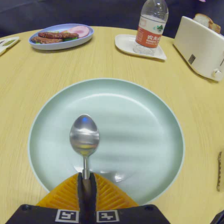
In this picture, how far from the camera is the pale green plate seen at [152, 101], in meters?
0.207 m or so.
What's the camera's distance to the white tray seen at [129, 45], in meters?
0.352 m or so.
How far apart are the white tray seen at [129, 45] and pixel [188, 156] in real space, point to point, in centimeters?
Looks like 35.7 cm.
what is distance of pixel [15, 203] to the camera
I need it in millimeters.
99 mm, roughly.
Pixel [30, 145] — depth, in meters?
About 0.129 m from the camera.
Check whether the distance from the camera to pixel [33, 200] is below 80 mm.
no
